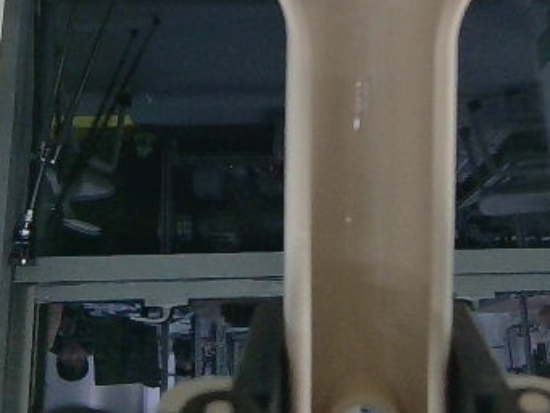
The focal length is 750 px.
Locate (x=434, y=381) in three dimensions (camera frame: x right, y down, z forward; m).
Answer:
(0.029, 0.031, 0.134)

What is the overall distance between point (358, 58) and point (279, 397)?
61 millimetres

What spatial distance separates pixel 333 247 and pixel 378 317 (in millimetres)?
15

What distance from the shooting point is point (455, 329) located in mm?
135

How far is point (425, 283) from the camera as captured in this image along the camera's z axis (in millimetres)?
135

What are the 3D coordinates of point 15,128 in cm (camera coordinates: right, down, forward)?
(-65.3, -19.8, 189.9)

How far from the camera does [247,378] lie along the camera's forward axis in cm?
11.9

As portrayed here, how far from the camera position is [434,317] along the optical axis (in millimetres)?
135

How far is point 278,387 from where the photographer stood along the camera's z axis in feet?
0.40

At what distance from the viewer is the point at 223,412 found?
0.340 feet

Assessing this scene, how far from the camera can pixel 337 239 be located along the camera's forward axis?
0.14 m

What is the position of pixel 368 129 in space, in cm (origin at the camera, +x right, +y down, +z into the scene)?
(1.7, -1.4, 13.6)

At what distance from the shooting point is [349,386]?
0.14 m

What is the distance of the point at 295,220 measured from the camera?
139 mm

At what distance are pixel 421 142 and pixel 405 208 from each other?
0.041ft

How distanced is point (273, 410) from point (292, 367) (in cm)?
2.0
